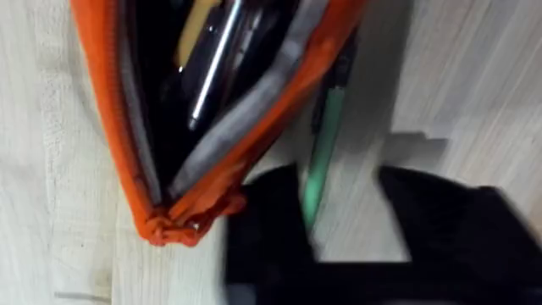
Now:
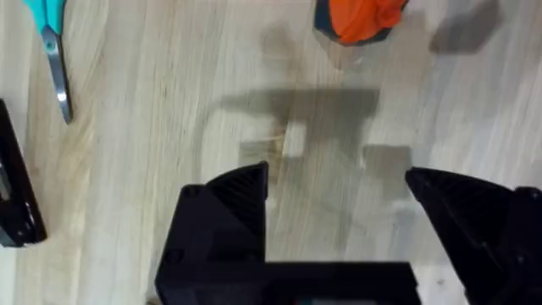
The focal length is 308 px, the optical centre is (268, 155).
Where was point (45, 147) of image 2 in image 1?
out of view
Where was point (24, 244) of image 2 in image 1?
out of view
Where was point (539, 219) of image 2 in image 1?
on the gripper
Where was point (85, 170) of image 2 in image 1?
out of view
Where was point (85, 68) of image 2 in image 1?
out of view
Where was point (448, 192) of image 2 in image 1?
on the gripper
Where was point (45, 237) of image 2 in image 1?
out of view
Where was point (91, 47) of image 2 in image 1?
out of view
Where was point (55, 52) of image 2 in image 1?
out of view
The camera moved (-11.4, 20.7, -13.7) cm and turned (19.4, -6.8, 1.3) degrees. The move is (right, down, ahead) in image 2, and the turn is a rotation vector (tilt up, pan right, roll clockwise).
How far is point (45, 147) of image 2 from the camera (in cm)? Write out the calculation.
In image 1: out of view, so can't triangulate
Depth ≈ 38.2 cm
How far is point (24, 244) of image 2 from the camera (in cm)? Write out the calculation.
In image 1: out of view, so can't triangulate
Depth ≈ 38.6 cm
